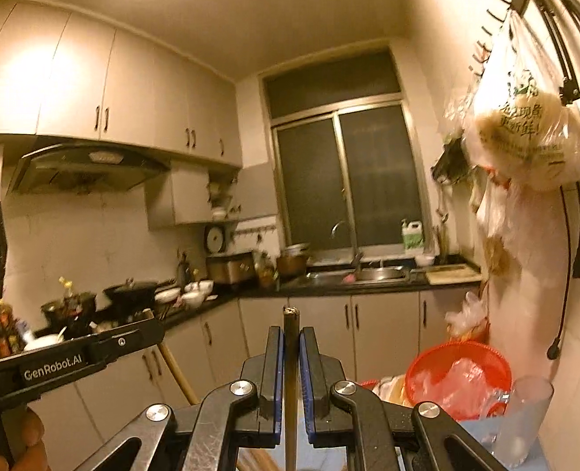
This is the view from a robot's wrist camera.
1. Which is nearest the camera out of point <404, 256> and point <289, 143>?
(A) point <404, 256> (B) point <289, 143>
A
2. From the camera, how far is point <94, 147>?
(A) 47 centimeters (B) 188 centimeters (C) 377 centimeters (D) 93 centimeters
D
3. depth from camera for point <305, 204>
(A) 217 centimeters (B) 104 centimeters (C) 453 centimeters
A
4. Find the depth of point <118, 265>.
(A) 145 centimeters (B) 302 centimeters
A
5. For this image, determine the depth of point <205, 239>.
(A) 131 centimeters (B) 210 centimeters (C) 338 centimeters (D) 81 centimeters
B
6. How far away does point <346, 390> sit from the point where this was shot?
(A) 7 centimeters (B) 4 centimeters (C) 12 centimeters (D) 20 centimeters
A
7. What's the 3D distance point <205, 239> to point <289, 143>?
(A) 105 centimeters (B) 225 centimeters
A
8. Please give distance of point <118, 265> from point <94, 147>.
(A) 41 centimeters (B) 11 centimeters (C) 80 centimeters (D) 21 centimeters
C
